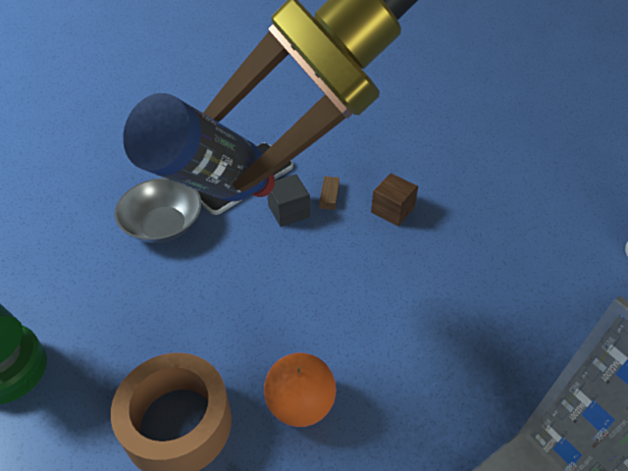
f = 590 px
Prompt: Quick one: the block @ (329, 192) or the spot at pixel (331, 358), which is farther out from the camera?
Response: The block @ (329, 192)

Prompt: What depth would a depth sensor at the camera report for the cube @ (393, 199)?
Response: Around 758 mm

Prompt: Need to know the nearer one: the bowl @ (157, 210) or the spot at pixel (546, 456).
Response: The spot at pixel (546, 456)

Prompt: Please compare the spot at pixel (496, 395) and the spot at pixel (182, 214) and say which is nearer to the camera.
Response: The spot at pixel (496, 395)

